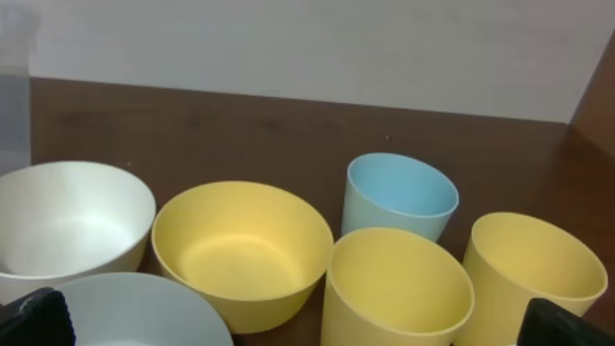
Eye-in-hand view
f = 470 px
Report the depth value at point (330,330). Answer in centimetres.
24.4
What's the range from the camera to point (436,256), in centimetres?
26.6
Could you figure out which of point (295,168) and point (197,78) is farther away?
point (197,78)
